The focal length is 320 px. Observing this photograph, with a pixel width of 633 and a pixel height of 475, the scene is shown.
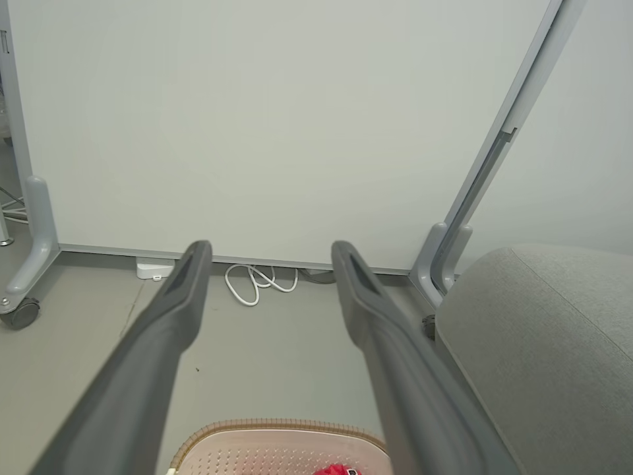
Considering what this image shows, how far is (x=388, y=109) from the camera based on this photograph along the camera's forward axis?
0.680 metres

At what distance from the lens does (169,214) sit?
0.704 m

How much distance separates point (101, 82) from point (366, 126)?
52.1 centimetres

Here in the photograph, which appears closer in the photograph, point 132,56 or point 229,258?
point 132,56

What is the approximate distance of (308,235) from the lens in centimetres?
81.5

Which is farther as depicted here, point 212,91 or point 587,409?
point 212,91

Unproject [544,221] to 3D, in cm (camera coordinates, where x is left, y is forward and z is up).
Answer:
(-63.7, 95.2, 4.4)

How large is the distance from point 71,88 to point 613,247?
4.951 feet

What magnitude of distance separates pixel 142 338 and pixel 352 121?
2.216 feet

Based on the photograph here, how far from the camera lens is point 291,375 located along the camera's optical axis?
2.147 feet

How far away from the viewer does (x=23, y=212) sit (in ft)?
2.821

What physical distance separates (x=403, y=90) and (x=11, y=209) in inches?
44.07

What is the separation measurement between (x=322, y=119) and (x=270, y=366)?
51.9 centimetres

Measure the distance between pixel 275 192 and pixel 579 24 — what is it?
2.325ft

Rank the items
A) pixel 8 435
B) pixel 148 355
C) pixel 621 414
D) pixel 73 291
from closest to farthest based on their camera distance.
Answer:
pixel 148 355 → pixel 621 414 → pixel 8 435 → pixel 73 291

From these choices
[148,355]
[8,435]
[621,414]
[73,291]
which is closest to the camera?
[148,355]

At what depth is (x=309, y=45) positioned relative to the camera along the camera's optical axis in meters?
0.579

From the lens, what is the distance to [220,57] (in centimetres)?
55.7

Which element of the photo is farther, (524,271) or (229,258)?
(229,258)

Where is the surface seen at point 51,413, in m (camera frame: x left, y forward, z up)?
(0.426, 0.471, -0.286)

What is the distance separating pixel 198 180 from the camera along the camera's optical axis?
67.5 cm

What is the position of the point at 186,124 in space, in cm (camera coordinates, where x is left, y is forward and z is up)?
(25.6, 60.7, 22.4)

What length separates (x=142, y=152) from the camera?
2.023 ft
